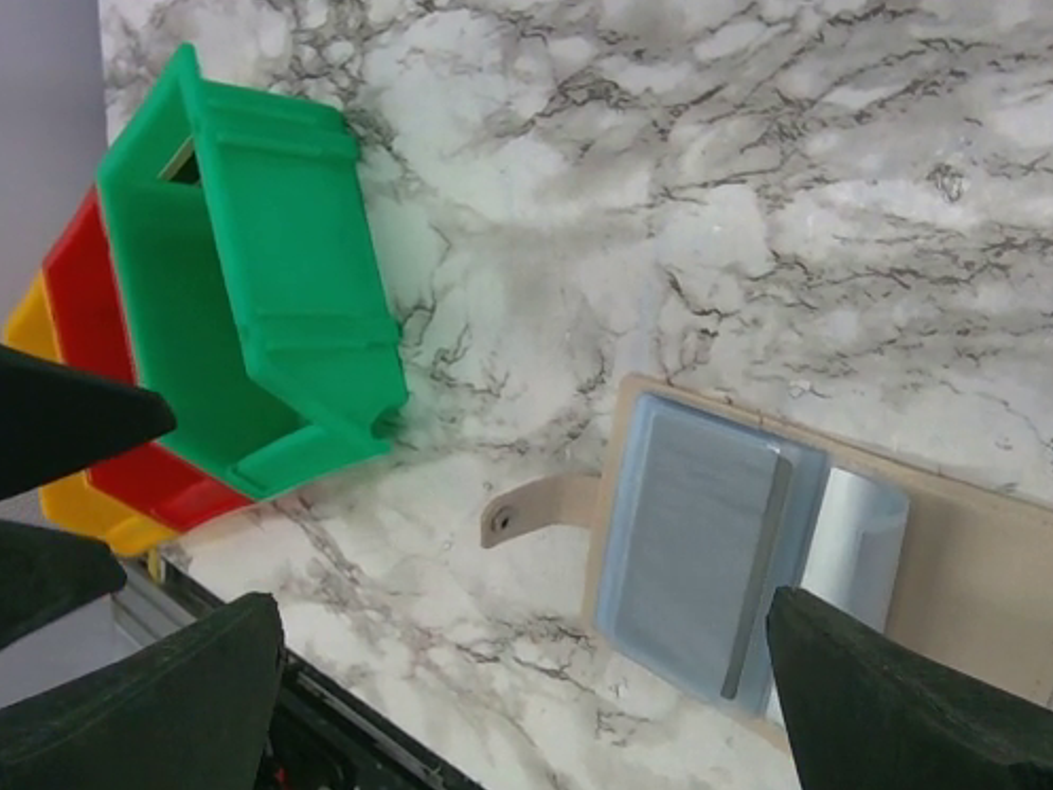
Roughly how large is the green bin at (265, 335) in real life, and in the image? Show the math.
Actual size ~ 18.2 cm
Opposite edges: (206, 81), (297, 484)
Apparent size = sqrt((297 - 206)**2 + (484 - 81)**2) = 413 px
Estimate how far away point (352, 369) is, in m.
0.370
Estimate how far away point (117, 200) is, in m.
0.414
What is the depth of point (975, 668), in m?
0.229
